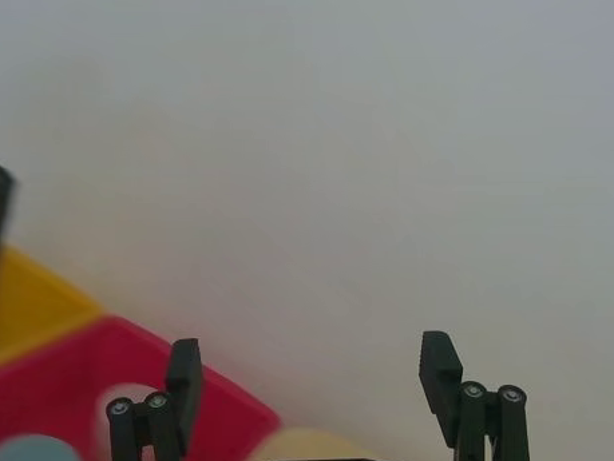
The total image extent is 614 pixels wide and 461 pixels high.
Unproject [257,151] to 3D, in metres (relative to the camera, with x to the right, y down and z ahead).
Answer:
(-0.043, -0.067, 0.451)

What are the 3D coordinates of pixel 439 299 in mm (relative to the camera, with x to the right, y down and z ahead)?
(105, 55, 423)

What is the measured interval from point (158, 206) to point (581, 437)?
404mm

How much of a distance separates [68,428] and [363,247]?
274mm

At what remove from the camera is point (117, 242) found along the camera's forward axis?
52.3 cm

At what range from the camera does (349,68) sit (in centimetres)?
41.2

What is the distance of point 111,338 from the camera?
1.452ft

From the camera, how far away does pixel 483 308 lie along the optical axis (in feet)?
1.353

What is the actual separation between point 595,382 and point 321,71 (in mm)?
314

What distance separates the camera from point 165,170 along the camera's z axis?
48.7cm

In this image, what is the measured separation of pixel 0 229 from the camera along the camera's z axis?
1.326 ft

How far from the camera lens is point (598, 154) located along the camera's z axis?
366 mm

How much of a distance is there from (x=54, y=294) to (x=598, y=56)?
462 millimetres

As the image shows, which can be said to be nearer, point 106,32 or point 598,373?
point 598,373

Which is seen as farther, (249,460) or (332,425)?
(332,425)

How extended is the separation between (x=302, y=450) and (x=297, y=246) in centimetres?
16.4

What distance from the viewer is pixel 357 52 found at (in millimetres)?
408

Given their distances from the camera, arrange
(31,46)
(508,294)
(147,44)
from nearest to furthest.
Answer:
(508,294), (147,44), (31,46)

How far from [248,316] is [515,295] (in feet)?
0.752

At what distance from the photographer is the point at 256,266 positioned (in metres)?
0.473

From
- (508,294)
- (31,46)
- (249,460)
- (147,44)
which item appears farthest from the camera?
(31,46)

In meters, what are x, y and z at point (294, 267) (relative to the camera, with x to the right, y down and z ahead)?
(-0.011, 0.033, 0.461)

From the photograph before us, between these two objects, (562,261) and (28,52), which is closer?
(562,261)
